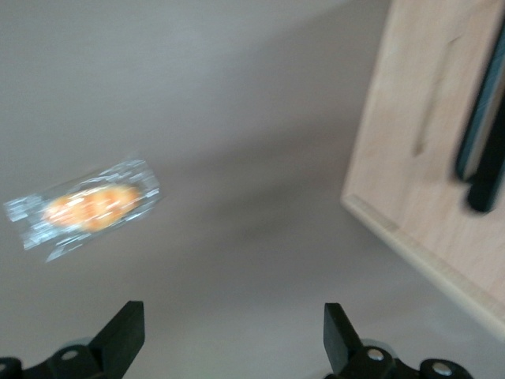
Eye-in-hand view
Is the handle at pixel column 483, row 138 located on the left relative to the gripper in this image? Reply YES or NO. NO.
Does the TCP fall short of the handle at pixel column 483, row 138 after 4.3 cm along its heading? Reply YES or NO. YES.
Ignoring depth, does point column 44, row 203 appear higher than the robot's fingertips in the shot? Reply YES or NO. YES.
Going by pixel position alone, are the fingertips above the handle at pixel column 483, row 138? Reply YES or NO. NO.
